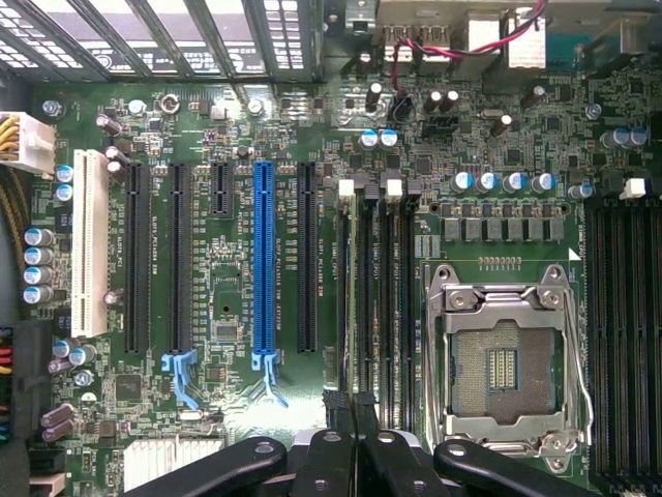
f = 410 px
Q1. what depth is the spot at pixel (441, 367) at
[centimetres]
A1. 20.0

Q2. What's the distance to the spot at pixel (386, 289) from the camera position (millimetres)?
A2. 201

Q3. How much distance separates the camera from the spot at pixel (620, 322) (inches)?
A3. 8.0

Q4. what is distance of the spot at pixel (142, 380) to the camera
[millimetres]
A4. 199

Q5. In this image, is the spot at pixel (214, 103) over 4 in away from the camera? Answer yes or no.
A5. yes

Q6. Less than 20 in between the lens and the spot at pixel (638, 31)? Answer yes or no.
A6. yes

